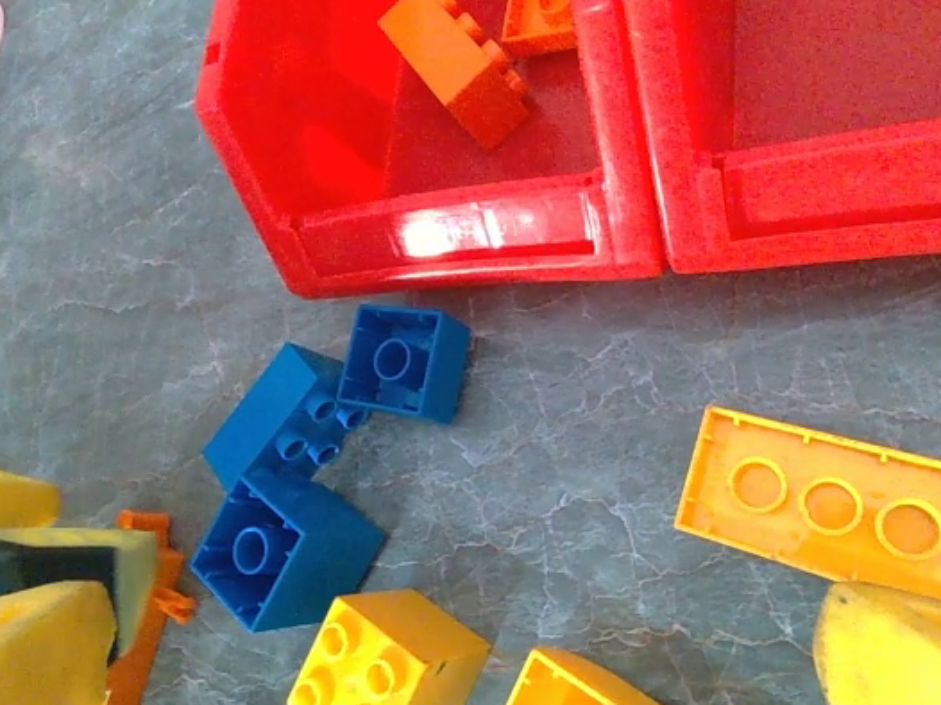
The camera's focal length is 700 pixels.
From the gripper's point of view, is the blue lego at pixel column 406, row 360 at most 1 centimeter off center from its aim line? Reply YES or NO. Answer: NO
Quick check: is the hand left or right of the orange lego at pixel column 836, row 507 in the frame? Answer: left
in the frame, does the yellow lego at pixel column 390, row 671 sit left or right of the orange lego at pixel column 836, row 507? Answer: left
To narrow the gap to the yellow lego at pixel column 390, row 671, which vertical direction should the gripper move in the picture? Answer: down
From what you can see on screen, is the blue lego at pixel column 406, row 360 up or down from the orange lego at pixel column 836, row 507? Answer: up
